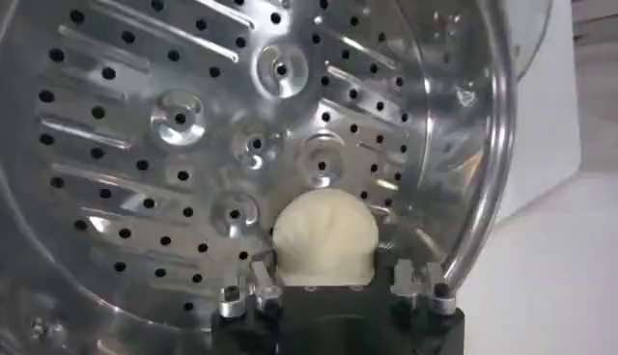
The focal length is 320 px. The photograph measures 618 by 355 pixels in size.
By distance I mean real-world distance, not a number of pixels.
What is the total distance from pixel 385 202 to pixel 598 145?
60.8 centimetres

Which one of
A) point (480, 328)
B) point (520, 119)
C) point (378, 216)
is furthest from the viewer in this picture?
point (520, 119)

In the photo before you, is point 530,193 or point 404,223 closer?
point 404,223

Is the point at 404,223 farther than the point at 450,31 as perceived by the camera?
Yes

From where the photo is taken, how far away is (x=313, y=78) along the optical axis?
222mm

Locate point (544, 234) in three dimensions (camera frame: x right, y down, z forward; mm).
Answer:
(351, 78, 481)

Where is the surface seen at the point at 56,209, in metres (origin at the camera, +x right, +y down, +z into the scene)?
(-0.153, 0.015, 0.188)

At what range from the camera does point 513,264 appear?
45.0 cm

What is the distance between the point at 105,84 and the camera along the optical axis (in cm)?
18.1

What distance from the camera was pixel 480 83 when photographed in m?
0.207

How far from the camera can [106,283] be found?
0.687 feet

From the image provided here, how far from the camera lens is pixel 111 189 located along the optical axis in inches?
7.72

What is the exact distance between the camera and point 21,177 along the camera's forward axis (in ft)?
0.581

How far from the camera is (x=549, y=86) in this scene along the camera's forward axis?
1.648ft

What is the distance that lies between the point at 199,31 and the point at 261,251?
0.503 ft

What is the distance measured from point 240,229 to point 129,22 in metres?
0.143

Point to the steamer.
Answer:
[194, 146]

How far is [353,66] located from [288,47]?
5.0cm
